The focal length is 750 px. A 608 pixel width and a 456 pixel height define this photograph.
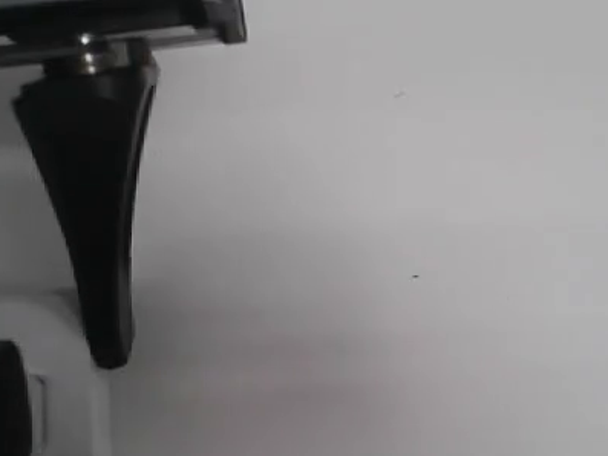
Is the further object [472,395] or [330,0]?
[330,0]

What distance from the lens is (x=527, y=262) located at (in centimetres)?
23.5

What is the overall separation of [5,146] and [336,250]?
108mm

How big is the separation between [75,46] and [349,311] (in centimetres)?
10.9

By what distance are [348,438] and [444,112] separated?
11.7cm

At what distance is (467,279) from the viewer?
23.0cm

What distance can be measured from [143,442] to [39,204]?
0.260 feet

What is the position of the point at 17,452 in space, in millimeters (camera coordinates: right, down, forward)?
(-44, 35, 119)

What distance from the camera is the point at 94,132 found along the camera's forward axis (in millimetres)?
155

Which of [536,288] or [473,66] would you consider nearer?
[536,288]

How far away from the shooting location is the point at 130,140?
0.159 meters

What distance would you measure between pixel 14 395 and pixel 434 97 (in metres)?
0.185

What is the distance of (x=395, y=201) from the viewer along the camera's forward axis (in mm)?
242

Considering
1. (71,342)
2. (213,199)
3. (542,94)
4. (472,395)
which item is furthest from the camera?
(542,94)

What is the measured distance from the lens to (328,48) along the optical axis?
0.269 metres

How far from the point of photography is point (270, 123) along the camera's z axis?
252mm

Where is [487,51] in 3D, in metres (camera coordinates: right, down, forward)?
(0.067, -0.064, 0.274)

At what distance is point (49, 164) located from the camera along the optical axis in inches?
6.14

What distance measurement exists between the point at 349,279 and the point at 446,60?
95mm

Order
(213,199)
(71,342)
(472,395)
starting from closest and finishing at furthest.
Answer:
1. (71,342)
2. (472,395)
3. (213,199)

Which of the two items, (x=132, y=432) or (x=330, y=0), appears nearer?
(x=132, y=432)

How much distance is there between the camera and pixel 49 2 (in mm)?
149

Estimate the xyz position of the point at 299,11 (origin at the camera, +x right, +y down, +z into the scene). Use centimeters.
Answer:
(-0.2, -7.9, 27.6)
